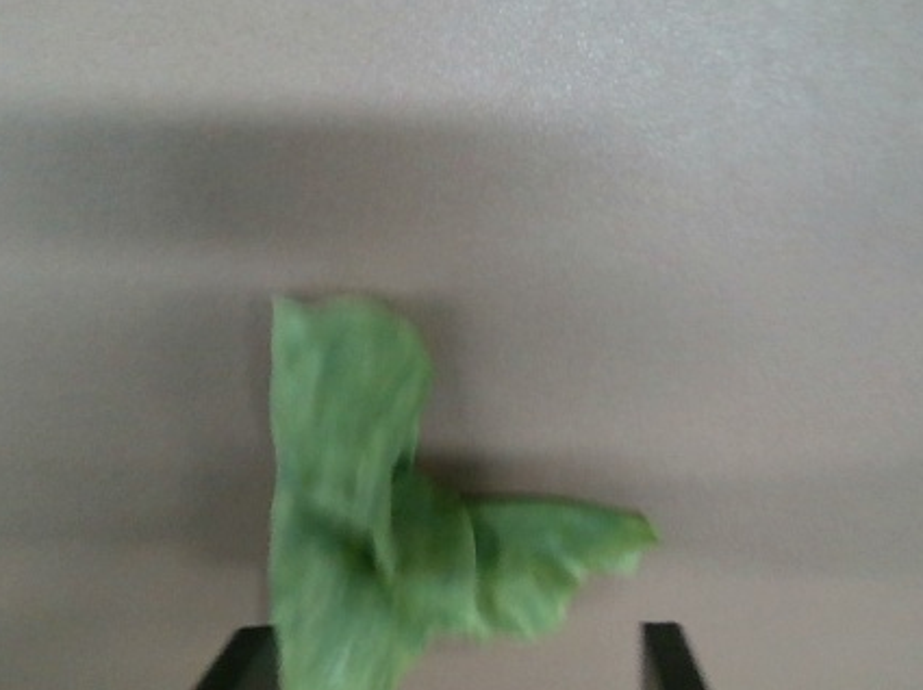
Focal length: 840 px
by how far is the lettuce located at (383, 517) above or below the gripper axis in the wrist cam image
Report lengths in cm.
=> Up: 1.1 centimetres
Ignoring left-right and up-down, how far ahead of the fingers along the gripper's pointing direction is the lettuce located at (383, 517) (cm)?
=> 5.0 centimetres
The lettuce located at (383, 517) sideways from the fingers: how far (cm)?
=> Left: 2.2 centimetres
